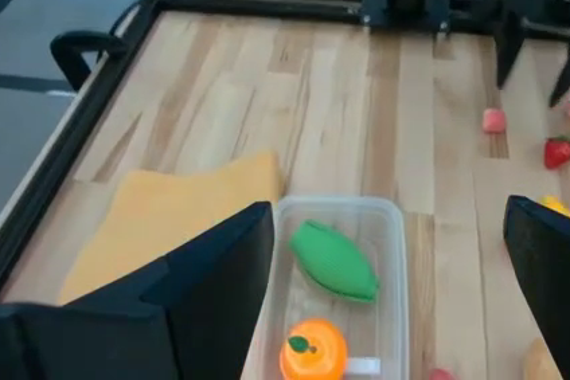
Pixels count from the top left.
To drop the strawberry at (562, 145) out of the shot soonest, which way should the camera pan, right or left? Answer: left
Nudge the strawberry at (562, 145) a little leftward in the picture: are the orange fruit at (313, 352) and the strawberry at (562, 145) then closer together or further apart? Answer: closer together
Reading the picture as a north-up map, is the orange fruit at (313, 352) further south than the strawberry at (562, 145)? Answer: yes
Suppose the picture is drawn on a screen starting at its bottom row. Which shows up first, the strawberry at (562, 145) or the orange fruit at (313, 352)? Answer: the orange fruit
